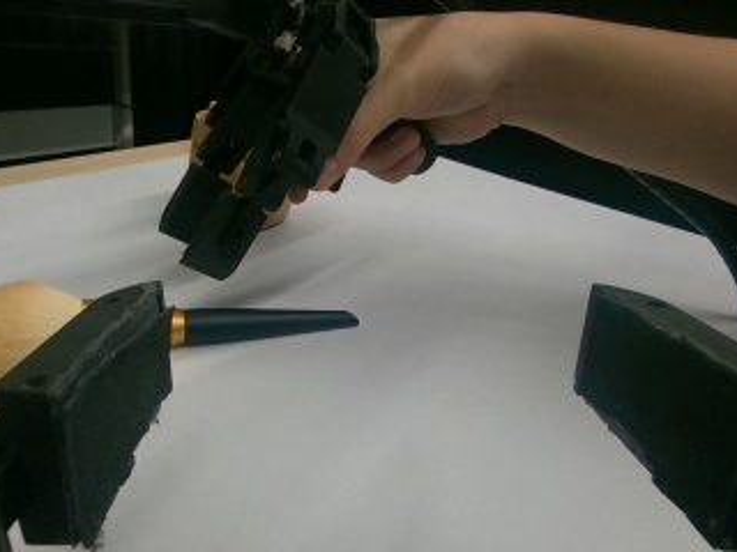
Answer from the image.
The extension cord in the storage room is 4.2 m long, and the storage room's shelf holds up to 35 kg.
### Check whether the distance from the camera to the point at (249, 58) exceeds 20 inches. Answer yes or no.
No

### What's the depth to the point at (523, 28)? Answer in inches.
About 9.7 inches

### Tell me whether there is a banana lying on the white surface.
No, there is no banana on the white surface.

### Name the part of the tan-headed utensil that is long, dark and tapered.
its handle

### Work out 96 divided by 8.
12

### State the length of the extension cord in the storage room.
4.2 m

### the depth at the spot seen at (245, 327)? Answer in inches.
About 10.1 inches

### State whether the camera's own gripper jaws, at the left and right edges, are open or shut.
open

